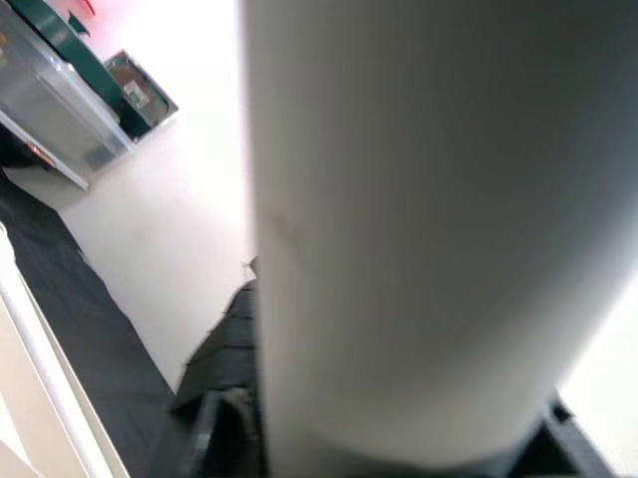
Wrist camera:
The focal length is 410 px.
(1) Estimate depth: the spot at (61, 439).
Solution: About 33.7 cm.
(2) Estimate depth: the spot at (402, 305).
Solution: About 5.2 cm.
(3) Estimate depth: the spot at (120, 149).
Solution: About 87.0 cm.
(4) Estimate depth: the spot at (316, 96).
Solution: About 4.5 cm.
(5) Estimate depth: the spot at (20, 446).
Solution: About 33.4 cm.
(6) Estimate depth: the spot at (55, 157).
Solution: About 80.0 cm.
